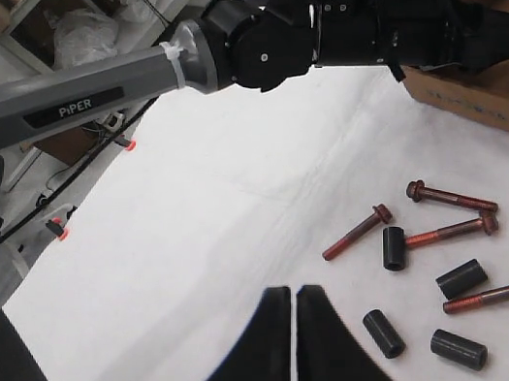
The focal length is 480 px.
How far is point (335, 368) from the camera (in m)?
0.081
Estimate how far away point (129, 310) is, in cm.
54.9
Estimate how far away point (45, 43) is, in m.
2.501
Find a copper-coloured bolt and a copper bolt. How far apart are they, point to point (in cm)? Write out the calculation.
Copper-coloured bolt: pixel (417, 191), depth: about 40.8 cm
Copper bolt: pixel (381, 215), depth: about 41.5 cm
Difference in the image plane: about 3.6 cm
Depth difference = 41.5 - 40.8 = 0.7 cm
Total distance = sqrt(difference in the image plane^2 + depth difference^2) = sqrt(3.6^2 + 0.7^2) = 3.7 cm
